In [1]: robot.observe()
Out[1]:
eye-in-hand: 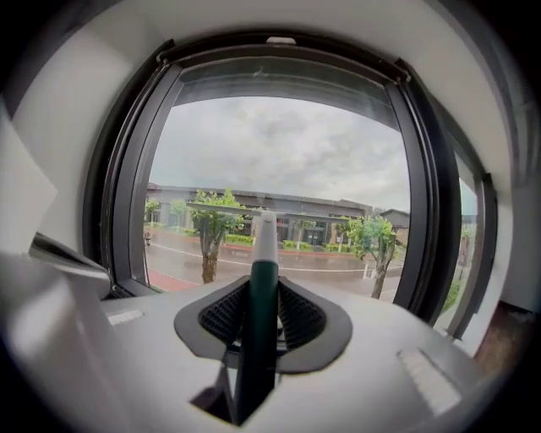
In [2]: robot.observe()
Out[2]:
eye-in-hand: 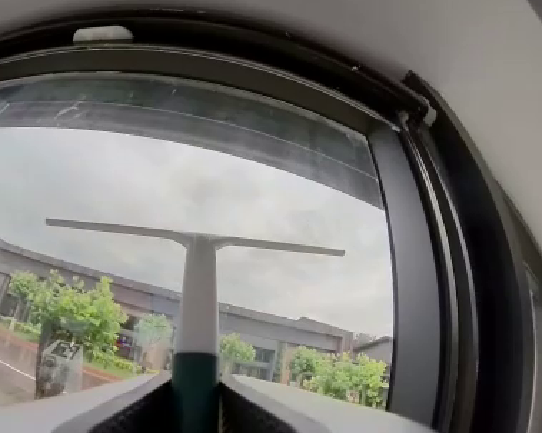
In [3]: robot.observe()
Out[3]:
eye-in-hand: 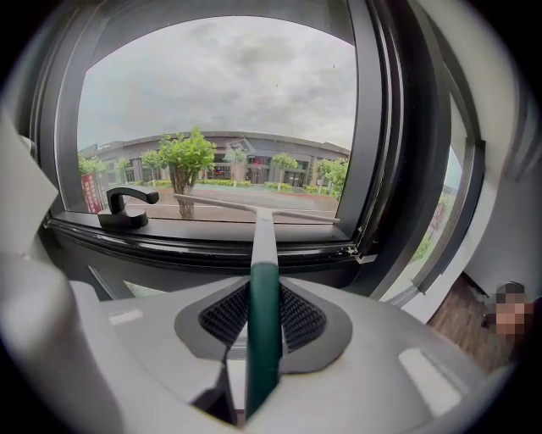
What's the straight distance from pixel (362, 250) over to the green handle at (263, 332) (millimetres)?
approximately 169 millimetres
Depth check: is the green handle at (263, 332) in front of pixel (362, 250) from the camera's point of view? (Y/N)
Y
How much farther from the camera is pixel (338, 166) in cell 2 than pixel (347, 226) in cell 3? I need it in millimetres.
124 millimetres
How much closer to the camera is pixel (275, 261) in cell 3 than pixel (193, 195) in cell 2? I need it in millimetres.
126 millimetres
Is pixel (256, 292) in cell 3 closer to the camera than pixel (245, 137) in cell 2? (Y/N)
Y
